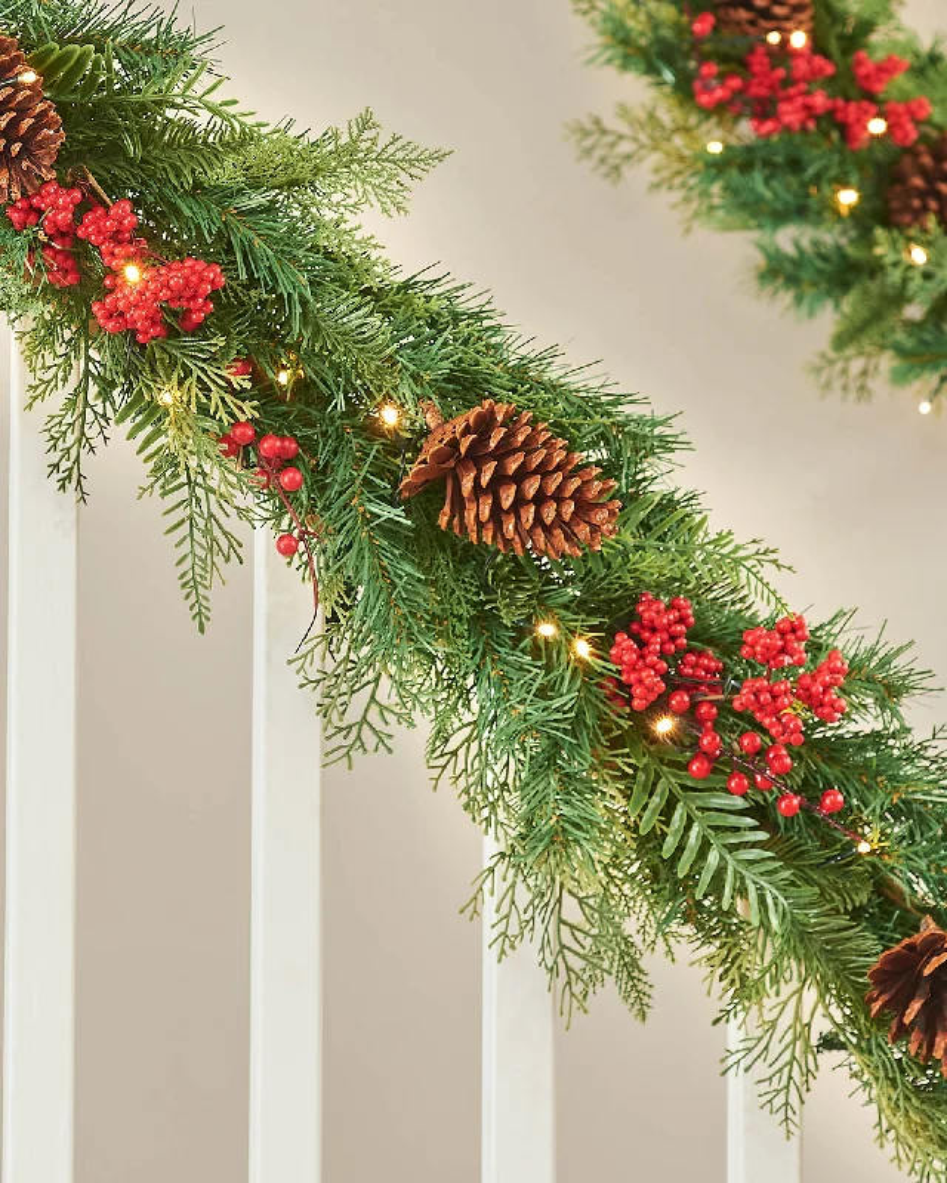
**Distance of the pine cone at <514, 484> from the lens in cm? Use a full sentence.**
The distance from the camera to the pine cone at <514, 484> is 50.5 centimetres.

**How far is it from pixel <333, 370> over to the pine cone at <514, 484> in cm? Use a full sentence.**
The vector from pixel <333, 370> to the pine cone at <514, 484> has a length of 7.6 centimetres.

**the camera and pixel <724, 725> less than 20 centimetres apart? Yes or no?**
No

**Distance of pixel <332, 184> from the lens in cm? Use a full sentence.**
In camera coordinates, pixel <332, 184> has a depth of 53.6 centimetres.

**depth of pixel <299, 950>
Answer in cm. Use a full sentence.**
In camera coordinates, pixel <299, 950> has a depth of 58.2 centimetres.

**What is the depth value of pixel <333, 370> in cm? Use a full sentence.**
Seen from the camera, pixel <333, 370> lies at a depth of 52.8 centimetres.

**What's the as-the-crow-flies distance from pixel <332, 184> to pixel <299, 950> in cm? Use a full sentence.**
Going straight from pixel <332, 184> to pixel <299, 950> covers 27.8 centimetres.

